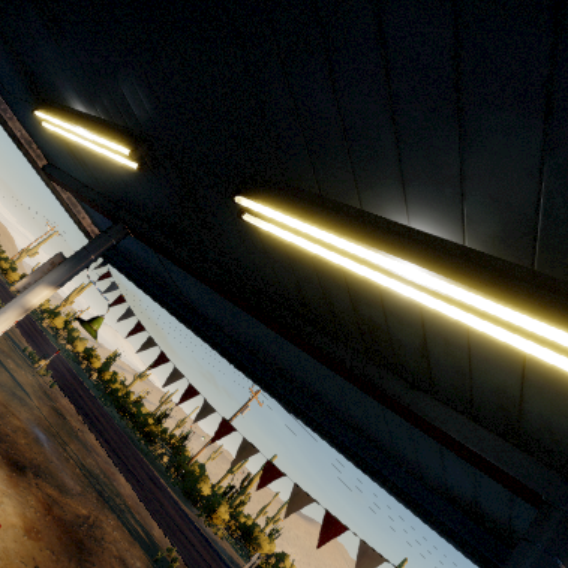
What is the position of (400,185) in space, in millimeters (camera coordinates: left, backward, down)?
(-588, -2461, -511)

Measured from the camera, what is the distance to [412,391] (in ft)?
13.1

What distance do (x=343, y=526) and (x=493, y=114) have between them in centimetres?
513

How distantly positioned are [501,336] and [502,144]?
953mm

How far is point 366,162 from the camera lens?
2.53 meters

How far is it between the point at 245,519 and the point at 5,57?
5140 centimetres

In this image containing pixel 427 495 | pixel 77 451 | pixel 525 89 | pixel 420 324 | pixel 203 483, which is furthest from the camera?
pixel 203 483

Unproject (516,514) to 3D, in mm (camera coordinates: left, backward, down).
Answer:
(-2006, -4386, 1993)

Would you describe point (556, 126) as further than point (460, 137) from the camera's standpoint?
No

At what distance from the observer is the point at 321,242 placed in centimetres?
322

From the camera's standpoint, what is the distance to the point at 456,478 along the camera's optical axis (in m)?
4.86

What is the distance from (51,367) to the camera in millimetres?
23273

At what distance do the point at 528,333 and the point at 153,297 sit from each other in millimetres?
7916

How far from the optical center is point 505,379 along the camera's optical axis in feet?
9.92

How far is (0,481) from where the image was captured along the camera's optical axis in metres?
7.78

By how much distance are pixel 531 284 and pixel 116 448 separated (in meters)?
20.9

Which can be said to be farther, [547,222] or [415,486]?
[415,486]

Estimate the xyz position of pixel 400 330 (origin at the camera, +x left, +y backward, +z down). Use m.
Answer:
(-0.84, -3.55, 0.33)

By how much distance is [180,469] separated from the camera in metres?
31.6

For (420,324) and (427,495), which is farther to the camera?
(427,495)

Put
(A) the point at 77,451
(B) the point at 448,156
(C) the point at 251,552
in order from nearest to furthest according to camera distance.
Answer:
(B) the point at 448,156 → (A) the point at 77,451 → (C) the point at 251,552

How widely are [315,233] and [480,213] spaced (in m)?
1.05

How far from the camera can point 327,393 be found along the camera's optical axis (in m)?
6.12
